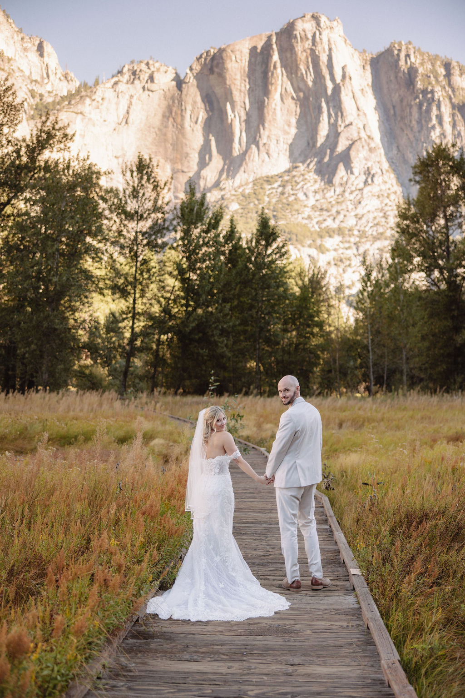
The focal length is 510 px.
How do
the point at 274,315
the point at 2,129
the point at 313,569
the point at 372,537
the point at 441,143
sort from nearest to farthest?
the point at 313,569 < the point at 372,537 < the point at 2,129 < the point at 441,143 < the point at 274,315

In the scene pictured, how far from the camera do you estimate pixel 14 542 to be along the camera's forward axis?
4672mm

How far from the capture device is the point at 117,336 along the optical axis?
92.0 ft

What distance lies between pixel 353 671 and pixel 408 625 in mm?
1070

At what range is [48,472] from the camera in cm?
704

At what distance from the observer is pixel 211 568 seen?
5.02 metres

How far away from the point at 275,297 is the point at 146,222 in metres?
10.9

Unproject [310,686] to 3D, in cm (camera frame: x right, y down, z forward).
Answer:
(48, 209, 318)

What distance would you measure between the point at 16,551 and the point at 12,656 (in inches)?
76.7

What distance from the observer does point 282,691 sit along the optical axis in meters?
3.11

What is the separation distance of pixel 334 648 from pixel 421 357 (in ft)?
89.2

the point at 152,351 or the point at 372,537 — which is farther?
the point at 152,351

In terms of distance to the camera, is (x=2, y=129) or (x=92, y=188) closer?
(x=2, y=129)

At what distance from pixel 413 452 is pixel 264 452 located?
3.44m

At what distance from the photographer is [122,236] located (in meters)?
28.4

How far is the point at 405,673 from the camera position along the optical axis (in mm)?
3338

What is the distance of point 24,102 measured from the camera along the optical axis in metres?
23.6

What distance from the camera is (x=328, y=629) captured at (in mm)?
4098

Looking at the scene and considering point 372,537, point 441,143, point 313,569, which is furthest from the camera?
point 441,143

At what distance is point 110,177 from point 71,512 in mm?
26655

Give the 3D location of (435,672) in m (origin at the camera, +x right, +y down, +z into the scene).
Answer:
(1.39, 2.22, 3.54)

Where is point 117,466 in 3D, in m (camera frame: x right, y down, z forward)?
(-1.86, 1.90, 8.30)

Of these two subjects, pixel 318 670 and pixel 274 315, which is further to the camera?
pixel 274 315
